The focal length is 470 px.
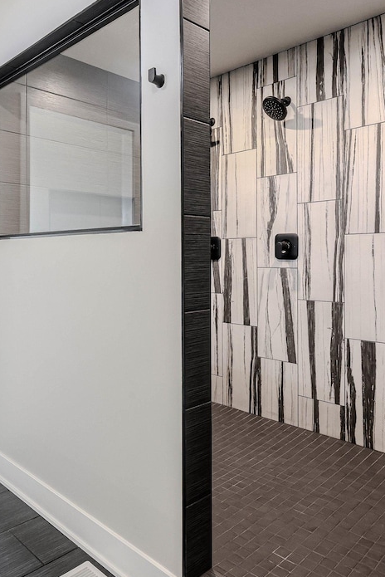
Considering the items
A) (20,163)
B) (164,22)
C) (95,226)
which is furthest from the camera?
(20,163)

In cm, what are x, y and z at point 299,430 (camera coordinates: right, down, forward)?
(65, 87, 291)

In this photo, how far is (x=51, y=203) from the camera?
6.81 ft

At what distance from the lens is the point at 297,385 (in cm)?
294

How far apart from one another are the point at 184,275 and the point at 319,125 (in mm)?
1802

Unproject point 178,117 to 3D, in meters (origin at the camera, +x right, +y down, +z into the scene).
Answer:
(-0.04, -0.52, 1.43)

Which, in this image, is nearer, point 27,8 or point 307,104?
point 27,8

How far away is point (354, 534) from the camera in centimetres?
186

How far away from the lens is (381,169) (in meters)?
2.53

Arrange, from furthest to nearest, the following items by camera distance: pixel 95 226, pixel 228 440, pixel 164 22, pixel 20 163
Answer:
pixel 228 440 → pixel 20 163 → pixel 95 226 → pixel 164 22

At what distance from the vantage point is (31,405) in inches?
86.6

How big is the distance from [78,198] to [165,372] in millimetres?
849

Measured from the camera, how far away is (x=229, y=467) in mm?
2411

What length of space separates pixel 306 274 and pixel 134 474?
169 centimetres

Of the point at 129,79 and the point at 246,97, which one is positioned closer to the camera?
the point at 129,79

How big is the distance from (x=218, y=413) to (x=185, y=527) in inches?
71.4

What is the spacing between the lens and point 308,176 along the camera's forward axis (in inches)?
112

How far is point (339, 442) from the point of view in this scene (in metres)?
2.72

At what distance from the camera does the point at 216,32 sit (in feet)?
8.68

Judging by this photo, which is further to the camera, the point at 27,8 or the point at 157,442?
the point at 27,8

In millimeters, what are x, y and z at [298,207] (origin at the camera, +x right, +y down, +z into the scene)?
(642, -494, 2906)

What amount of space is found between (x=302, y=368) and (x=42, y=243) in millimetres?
1723

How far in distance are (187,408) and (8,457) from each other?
1393 millimetres
